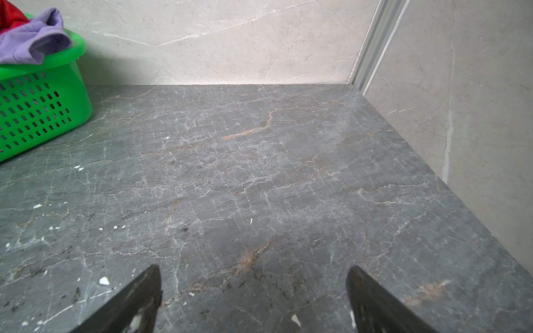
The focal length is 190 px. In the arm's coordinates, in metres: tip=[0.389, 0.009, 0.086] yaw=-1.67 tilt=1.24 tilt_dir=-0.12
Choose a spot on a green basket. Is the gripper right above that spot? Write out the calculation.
Green basket: pixel (45, 104)
Going straight down, the gripper lands at: (249, 305)
Error right in the picture ≈ -0.263 m
Error up in the picture ≈ 0.193 m
Picture right, in the arm's axes = (cos(yaw), sin(yaw)) = (cos(-1.67), sin(-1.67)) = (-0.099, -0.995)
Picture up, in the arm's axes = (-sin(yaw), cos(yaw)) = (0.995, -0.099)
Move = error right × picture right + error up × picture up = -0.263 × (-0.099, -0.995) + 0.193 × (0.995, -0.099) = (0.218, 0.243) m
New position = tip + move = (0.389, 0.009) + (0.218, 0.243) = (0.607, 0.252) m
Distance to move = √(0.218² + 0.243²) = 0.326 m
Lined up (within 0.02 m)? 0.326 ≥ 0.02, so no
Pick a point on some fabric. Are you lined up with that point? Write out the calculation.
Fabric: pixel (39, 38)
Going straight down, the gripper lands at: (249, 305)
Error right in the picture ≈ -0.225 m
Error up in the picture ≈ 0.200 m
Picture right, in the arm's axes = (cos(yaw), sin(yaw)) = (cos(-1.67), sin(-1.67)) = (-0.099, -0.995)
Picture up, in the arm's axes = (-sin(yaw), cos(yaw)) = (0.995, -0.099)
Move = error right × picture right + error up × picture up = -0.225 × (-0.099, -0.995) + 0.200 × (0.995, -0.099) = (0.221, 0.204) m
New position = tip + move = (0.389, 0.009) + (0.221, 0.204) = (0.610, 0.213) m
Distance to move = √(0.221² + 0.204²) = 0.301 m
Lined up (within 0.02 m)? 0.301 ≥ 0.02, so no
